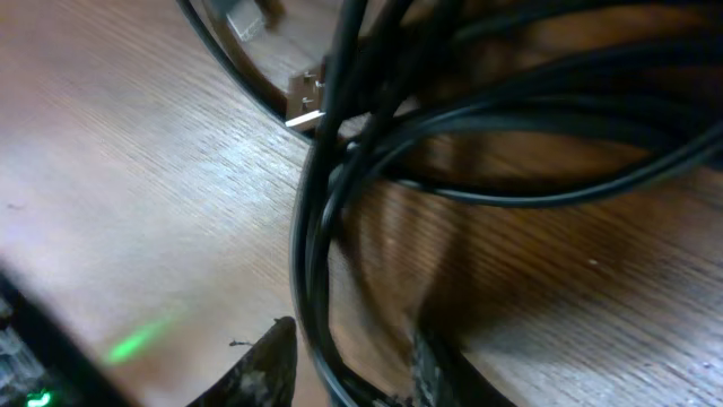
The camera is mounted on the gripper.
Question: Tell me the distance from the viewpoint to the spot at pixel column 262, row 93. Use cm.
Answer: 9.8 cm.

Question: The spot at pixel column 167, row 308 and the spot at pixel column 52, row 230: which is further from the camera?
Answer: The spot at pixel column 52, row 230.

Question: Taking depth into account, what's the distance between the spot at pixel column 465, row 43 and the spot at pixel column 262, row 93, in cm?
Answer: 5.5 cm.

